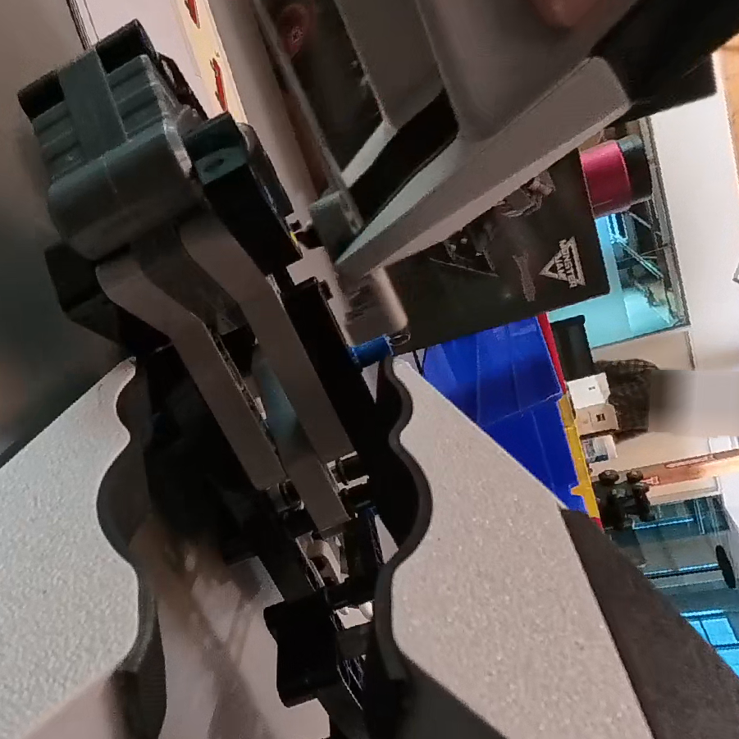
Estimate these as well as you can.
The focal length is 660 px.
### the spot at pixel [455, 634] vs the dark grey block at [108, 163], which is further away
dark grey block at [108, 163]

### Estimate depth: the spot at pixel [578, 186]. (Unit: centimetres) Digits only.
39

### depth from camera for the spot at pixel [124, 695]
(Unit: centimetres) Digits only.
6

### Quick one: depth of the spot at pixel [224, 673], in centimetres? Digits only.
16

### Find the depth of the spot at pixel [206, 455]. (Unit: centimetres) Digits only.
14

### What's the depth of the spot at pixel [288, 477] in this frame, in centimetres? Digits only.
14

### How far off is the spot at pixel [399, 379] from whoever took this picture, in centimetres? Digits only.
12

